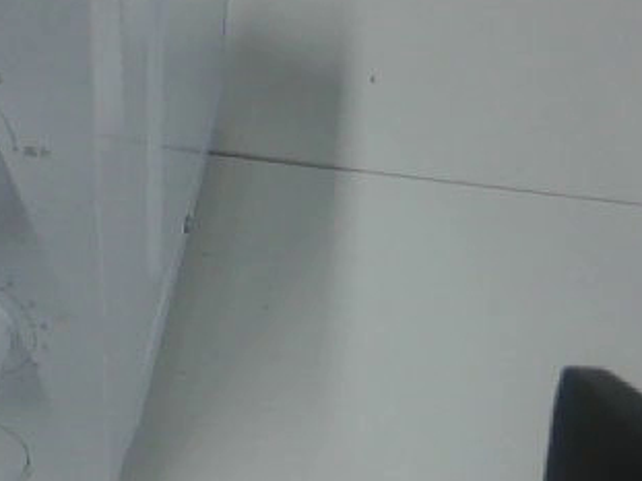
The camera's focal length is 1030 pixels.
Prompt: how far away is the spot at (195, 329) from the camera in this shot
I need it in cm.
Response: About 47.3 cm.

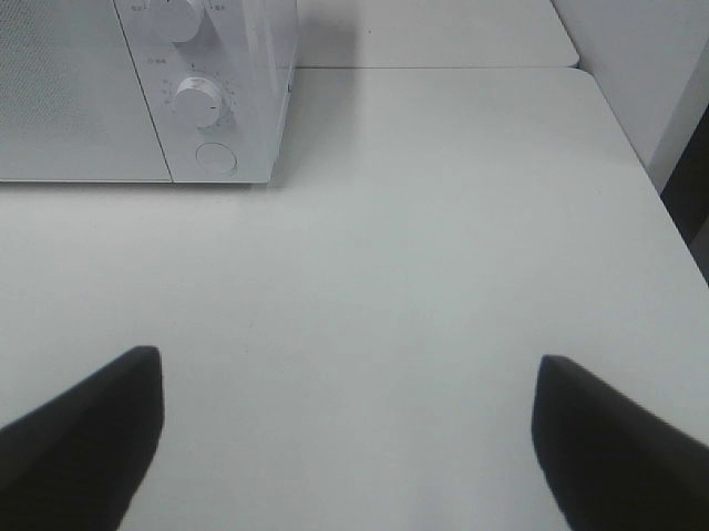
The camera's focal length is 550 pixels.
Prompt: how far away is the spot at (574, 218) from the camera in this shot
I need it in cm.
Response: About 49.9 cm.

